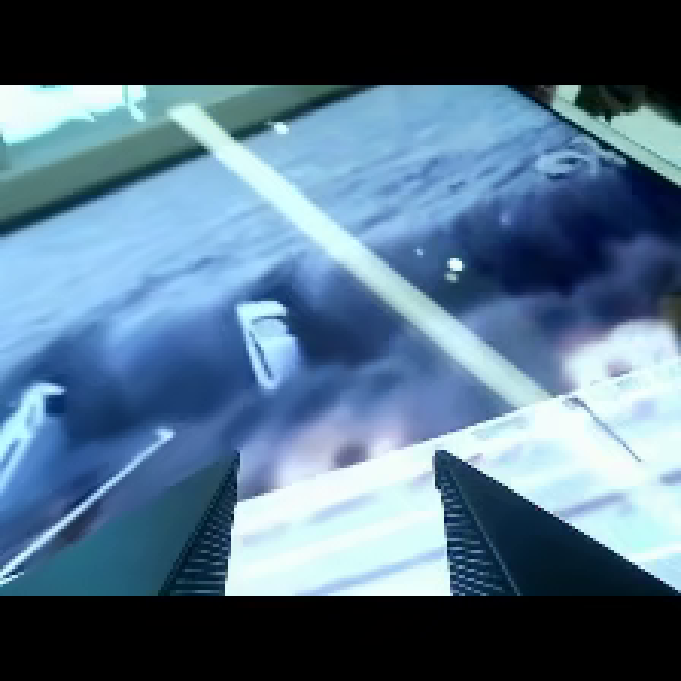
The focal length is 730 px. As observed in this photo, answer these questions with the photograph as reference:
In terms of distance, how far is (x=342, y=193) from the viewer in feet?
2.683

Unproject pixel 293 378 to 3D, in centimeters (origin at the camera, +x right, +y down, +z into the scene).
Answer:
(-2.2, 2.4, 66.2)

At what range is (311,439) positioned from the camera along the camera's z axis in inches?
24.18

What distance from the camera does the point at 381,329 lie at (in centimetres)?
69.3

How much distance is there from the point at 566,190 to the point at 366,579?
0.521m

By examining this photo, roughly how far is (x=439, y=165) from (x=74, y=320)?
17.62 inches

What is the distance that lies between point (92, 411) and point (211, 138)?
15.79 inches

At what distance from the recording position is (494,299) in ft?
2.377

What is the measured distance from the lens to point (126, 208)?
0.793m

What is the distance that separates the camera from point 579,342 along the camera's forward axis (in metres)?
0.684

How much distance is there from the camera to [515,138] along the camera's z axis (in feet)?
2.911

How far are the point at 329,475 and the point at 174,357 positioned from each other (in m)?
0.189

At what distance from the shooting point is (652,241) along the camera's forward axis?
77.4 cm

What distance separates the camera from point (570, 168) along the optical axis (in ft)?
2.796

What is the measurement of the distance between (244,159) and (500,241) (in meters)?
0.306

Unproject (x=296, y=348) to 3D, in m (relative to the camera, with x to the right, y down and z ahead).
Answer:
(-0.020, -0.004, 0.681)

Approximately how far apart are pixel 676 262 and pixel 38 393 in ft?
2.086

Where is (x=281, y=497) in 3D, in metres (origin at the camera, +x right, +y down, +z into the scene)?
(-0.029, 0.114, 0.577)

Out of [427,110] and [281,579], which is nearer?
[281,579]

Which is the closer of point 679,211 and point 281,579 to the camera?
point 281,579
